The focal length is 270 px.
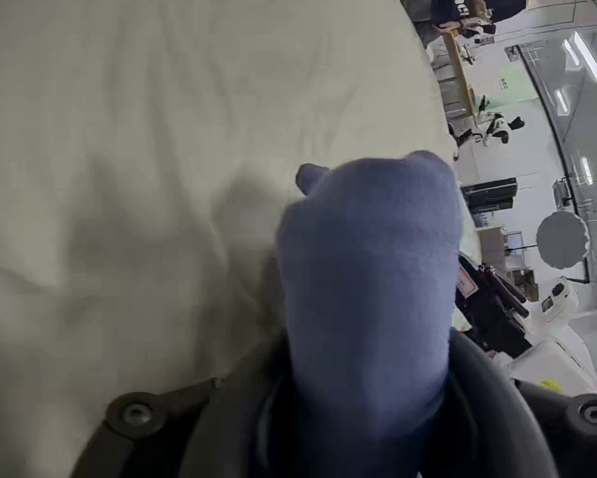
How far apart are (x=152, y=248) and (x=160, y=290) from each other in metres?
0.021

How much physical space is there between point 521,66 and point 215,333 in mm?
6386

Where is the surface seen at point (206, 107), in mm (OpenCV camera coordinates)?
(-61, -77, 152)

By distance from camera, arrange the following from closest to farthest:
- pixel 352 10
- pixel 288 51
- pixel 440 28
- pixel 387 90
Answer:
pixel 288 51
pixel 352 10
pixel 387 90
pixel 440 28

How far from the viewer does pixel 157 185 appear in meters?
0.132

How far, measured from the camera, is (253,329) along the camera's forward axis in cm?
18.2

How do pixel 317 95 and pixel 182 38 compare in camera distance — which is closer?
pixel 182 38

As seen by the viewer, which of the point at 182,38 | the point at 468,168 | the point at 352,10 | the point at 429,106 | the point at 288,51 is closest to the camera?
the point at 182,38

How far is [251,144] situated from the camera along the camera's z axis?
18.3 cm

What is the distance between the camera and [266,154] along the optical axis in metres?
0.195

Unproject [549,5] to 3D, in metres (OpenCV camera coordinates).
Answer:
(5.391, -5.142, 2.569)

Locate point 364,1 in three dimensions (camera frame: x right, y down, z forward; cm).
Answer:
(10.1, -45.3, 37.6)

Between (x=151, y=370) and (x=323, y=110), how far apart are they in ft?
0.850

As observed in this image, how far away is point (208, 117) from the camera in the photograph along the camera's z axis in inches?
6.05

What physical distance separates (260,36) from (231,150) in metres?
0.106

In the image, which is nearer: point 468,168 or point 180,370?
point 180,370

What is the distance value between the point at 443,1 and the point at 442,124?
0.737 m

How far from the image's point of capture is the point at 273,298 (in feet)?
0.644

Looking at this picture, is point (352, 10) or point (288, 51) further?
point (352, 10)

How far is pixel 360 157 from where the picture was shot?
0.316 metres

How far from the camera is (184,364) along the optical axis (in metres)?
0.141

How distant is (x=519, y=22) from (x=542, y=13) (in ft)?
2.177

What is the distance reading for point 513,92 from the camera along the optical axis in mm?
3406
